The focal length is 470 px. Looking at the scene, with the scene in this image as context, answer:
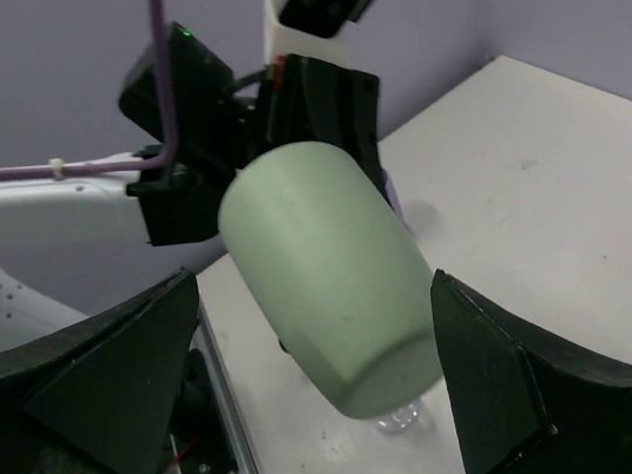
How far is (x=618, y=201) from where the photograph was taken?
56.1 cm

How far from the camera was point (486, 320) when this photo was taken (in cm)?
10.1

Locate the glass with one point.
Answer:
[402,419]

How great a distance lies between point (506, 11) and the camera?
2.494 feet

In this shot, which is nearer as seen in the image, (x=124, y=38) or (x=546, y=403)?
(x=546, y=403)

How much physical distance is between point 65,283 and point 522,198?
734 millimetres

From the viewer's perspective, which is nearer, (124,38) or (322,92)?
(322,92)

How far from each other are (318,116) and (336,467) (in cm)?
41.8

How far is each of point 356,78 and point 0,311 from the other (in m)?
0.382

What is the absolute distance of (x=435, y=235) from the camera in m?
0.655

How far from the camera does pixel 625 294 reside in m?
0.491

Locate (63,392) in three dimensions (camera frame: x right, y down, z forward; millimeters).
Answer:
(-41, 25, 77)

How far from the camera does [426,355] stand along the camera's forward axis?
169mm

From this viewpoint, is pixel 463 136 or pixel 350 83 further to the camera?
pixel 463 136

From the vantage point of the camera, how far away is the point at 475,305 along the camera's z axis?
0.110 metres

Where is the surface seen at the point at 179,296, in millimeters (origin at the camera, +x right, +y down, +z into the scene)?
(-39, 17, 133)

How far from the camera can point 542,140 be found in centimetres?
67.3

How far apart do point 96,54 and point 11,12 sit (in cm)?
10.0
